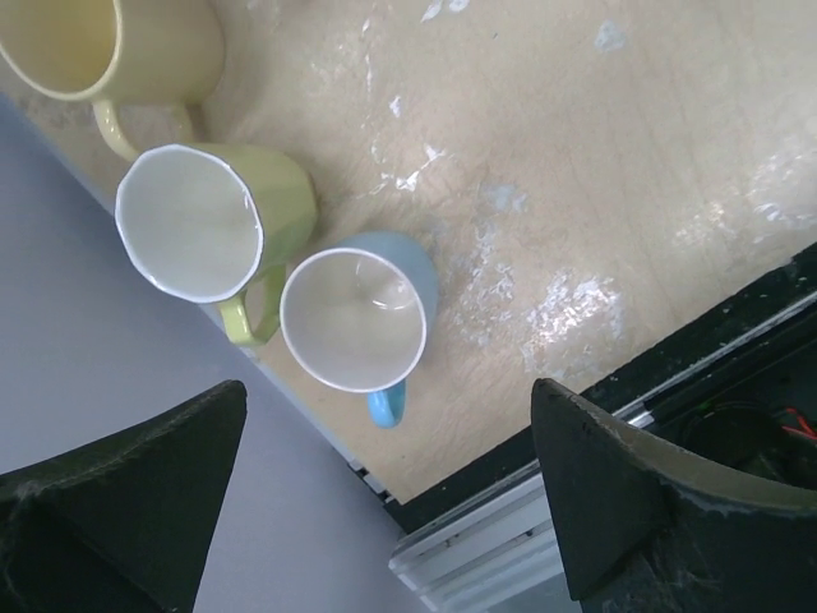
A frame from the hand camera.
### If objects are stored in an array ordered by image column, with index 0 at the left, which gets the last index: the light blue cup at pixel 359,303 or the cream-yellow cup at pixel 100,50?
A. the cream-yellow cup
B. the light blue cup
B.

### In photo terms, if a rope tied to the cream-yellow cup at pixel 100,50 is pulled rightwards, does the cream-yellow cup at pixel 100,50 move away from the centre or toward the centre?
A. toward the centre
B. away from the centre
A.

